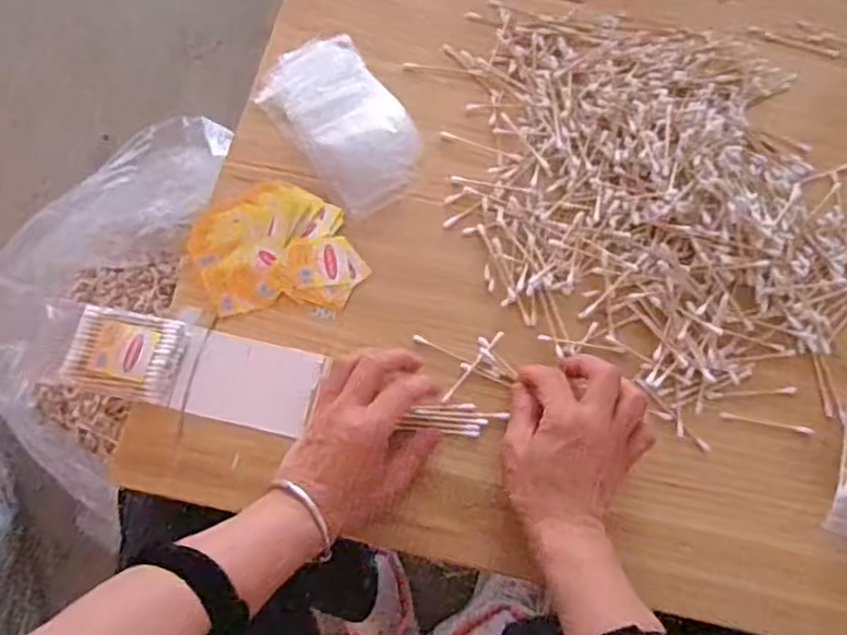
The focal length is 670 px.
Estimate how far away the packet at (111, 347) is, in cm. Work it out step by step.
Edge pixels: (62, 344), (177, 372)
Physical span ≈ 8.0 cm
Apparent span = √((177 - 62)² + (372 - 344)²) = 118 px
Depth = focal length × physical span / apparent span = 670 × 8.0 / 118 = 45.4 cm
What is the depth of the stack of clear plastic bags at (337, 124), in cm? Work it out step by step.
Edge pixels: (286, 52), (401, 192)
Physical span ≈ 14.4 cm
Apparent span = √((401 - 286)² + (192 - 52)²) = 181 px
Depth = focal length × physical span / apparent span = 670 × 14.4 / 181 = 53.3 cm
